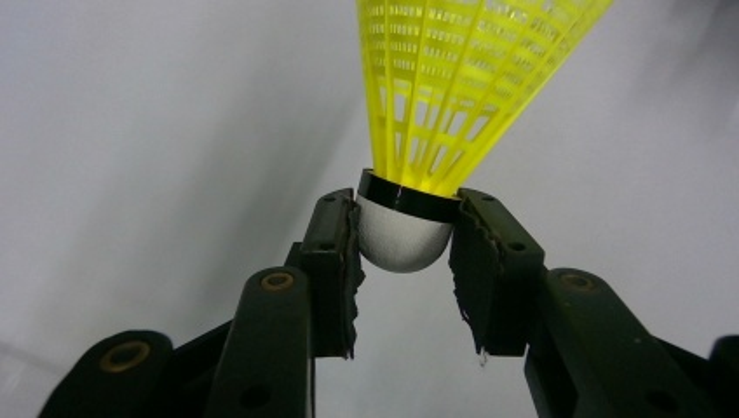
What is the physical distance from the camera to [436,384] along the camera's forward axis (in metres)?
0.22

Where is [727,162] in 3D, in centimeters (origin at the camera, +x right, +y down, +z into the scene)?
(23.2, -2.9, 24.1)

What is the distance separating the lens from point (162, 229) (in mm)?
212

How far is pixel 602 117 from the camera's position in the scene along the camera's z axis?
0.777 ft

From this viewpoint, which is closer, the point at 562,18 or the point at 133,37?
the point at 562,18

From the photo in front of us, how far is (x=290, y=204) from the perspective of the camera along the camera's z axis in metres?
0.22

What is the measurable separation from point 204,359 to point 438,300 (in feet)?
0.57

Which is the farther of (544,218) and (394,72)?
(544,218)

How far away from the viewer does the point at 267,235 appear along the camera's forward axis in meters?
0.22

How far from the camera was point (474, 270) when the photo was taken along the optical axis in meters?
0.08

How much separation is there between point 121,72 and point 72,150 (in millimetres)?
52

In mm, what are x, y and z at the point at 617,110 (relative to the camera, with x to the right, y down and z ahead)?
(159, -62, 238)

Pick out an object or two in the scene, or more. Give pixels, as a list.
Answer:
- yellow plastic mesh shuttlecock [452,96]

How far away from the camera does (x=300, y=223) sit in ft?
0.72

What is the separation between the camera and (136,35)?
0.22 meters

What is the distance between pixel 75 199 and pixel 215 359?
201 mm

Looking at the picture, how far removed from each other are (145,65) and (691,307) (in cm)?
36.3
